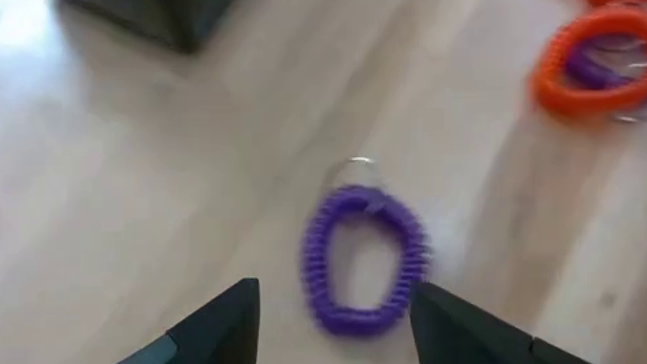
### From the camera's viewpoint, should the purple spring keychain near <364, 202> be moved right or left to close the sideways gap to the orange keychain near <614, 19>?
right

### If the camera image is displayed rotated a half-turn, which side, right or left, would the orange keychain near <614, 19> be on relative to the purple spring keychain near <364, 202>?
left

